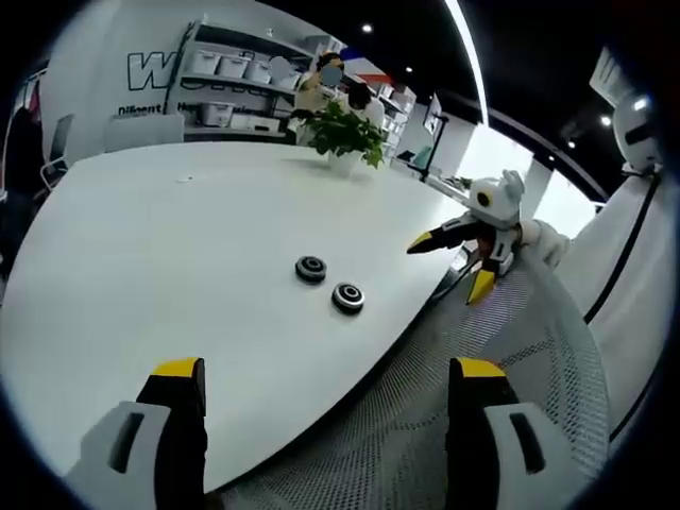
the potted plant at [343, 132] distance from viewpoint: 32.3 in
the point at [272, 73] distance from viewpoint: 67.5 in
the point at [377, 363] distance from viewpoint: 9.7 in
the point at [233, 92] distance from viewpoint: 77.4 in
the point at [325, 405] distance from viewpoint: 6.8 in
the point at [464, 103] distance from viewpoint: 145.5 in
